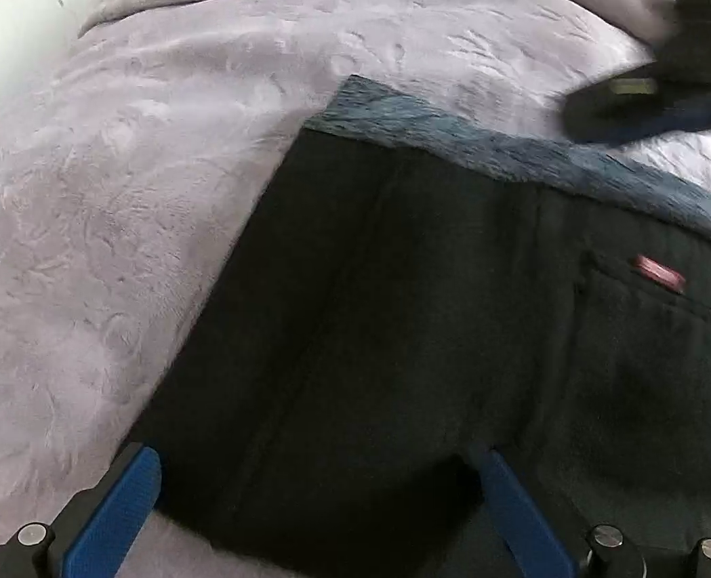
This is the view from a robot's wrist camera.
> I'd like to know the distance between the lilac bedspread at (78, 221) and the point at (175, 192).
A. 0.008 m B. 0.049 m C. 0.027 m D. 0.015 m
B.
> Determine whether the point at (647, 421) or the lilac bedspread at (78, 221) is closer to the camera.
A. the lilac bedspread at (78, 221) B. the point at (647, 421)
B.
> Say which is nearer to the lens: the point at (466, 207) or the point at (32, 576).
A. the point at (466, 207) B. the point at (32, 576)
B.
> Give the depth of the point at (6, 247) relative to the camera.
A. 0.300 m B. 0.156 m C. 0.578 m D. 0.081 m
B.
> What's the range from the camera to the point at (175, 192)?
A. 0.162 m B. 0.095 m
A.
